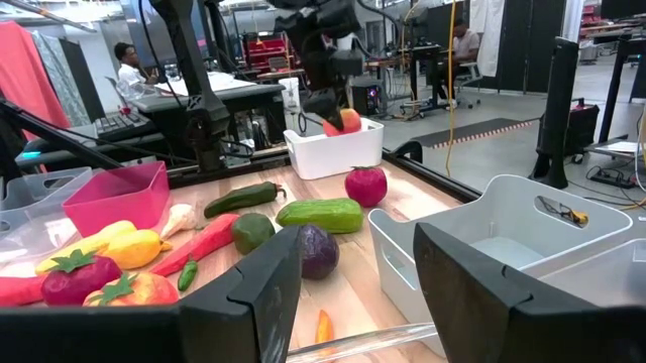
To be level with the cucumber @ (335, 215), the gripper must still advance 11.9 inches.
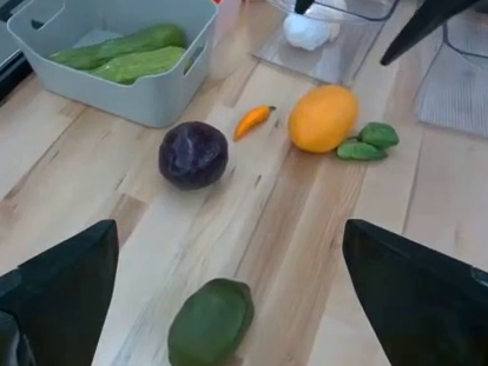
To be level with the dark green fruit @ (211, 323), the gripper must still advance 4.5 inches.
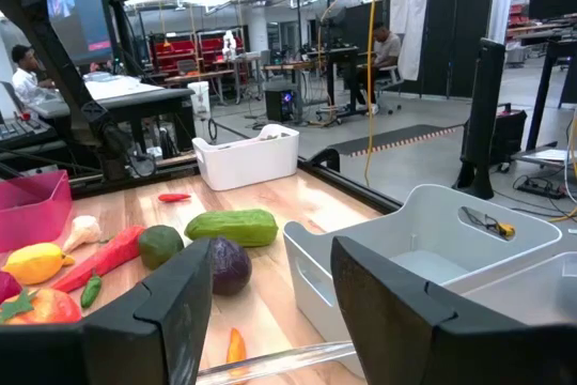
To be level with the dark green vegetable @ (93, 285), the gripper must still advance 9.6 inches.
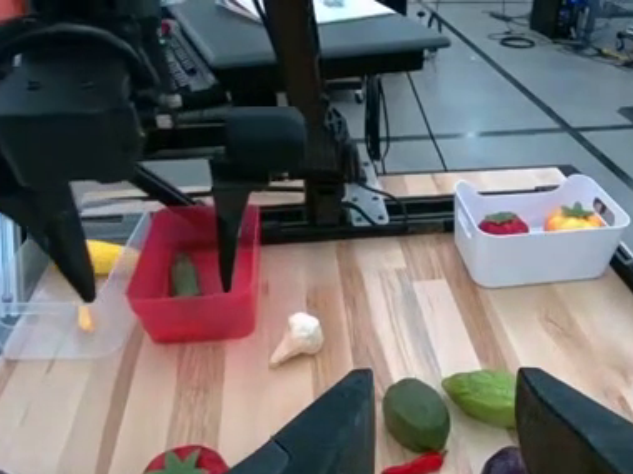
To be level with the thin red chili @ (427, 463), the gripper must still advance 11.5 inches.
